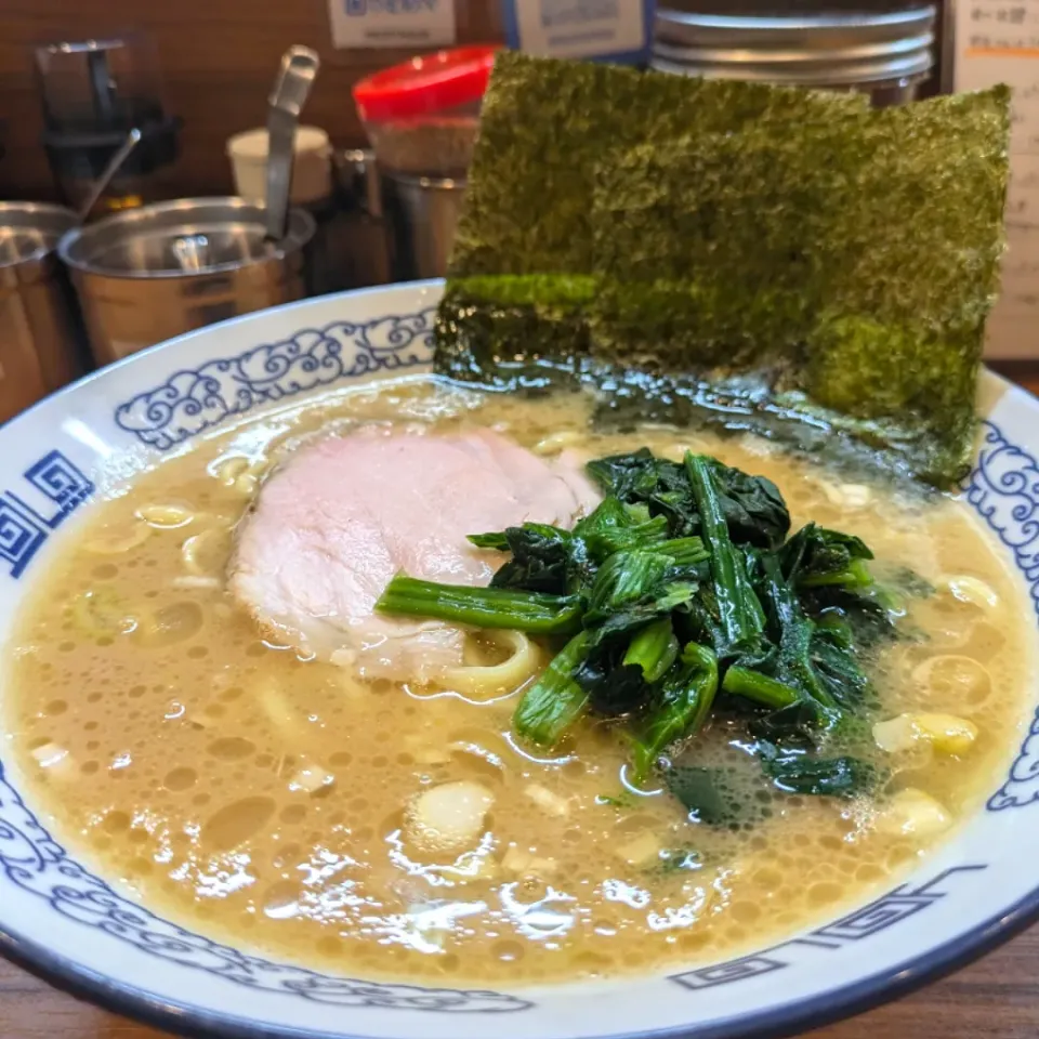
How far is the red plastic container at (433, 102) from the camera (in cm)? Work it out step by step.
Edges: (352, 91), (486, 91)
Real size ≈ 4.1 cm
Apparent size = 486 − 352 = 134 px
Focal length ≈ 1240 px
Depth = focal length × real size / apparent size = 1240 × 4.1 / 134 = 37.9 cm
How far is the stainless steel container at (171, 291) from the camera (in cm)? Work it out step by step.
Edges: (77, 301), (312, 219)
Real size ≈ 7.7 cm
Apparent size = √((312 − 77)² + (301 − 219)²) = 249 px
Depth = focal length × real size / apparent size = 1240 × 7.7 / 249 = 38.3 cm
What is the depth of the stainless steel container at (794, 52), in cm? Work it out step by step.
Edges: (651, 52), (934, 52)
Real size ≈ 7.9 cm
Apparent size = 934 − 651 = 283 px
Depth = focal length × real size / apparent size = 1240 × 7.9 / 283 = 34.6 cm
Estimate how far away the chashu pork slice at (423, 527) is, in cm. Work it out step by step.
Edges: (254, 501), (600, 501)
Real size ≈ 8.6 cm
Apparent size = 600 − 254 = 346 px
Depth = focal length × real size / apparent size = 1240 × 8.6 / 346 = 30.8 cm
